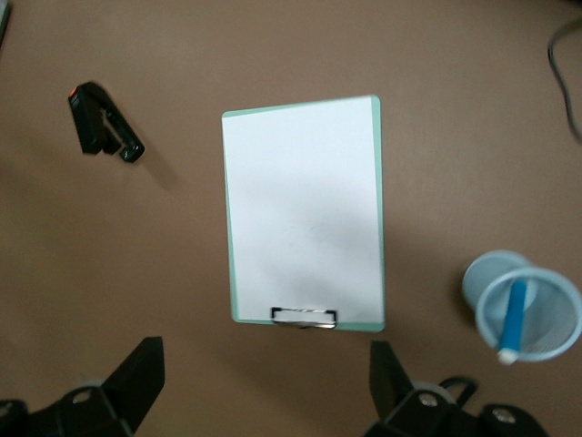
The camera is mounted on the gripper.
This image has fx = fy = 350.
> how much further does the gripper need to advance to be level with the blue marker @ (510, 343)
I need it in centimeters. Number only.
16.1
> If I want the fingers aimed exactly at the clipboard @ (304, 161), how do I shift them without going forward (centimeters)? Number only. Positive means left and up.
[-2.9, +10.2]
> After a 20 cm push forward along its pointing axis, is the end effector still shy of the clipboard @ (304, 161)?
yes
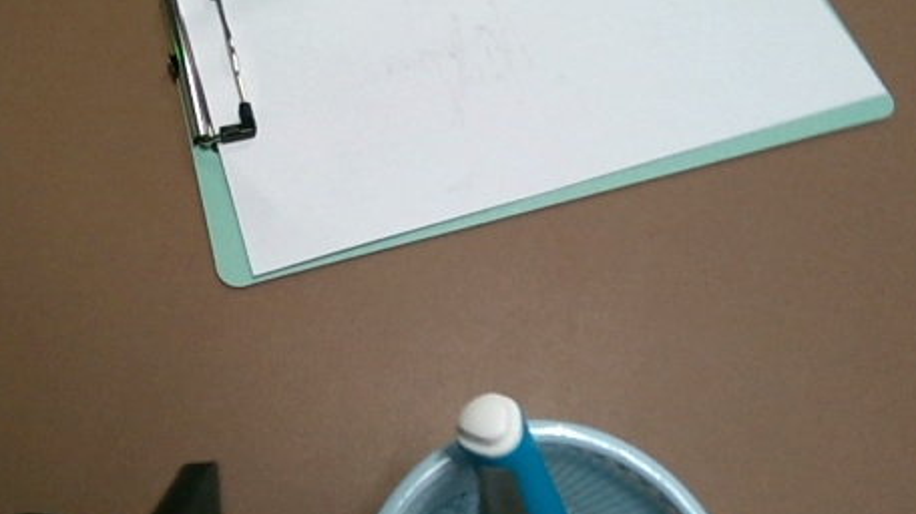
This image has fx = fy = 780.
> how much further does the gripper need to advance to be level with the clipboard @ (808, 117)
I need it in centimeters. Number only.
19.2
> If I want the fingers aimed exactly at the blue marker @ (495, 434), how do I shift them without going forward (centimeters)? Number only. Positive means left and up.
[-3.0, +1.4]
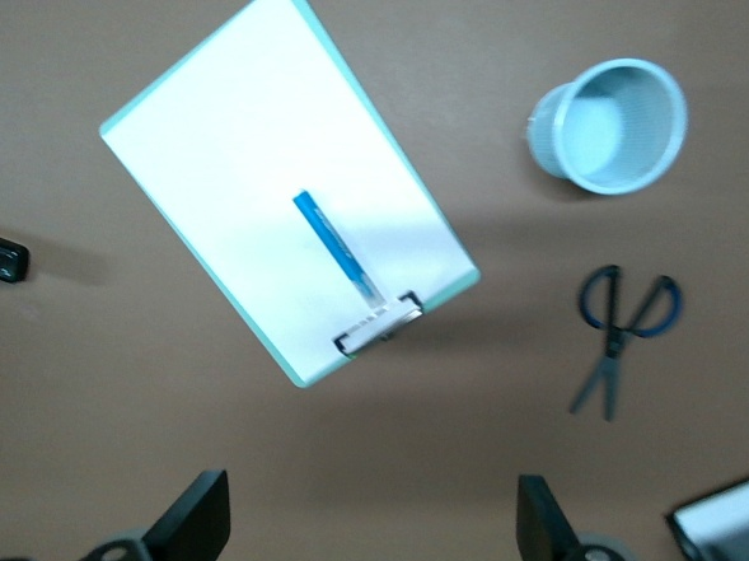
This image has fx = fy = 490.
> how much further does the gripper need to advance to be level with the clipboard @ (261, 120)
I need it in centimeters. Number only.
30.1
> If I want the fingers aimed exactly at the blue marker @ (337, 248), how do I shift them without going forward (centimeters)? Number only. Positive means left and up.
[+5.4, +8.0]
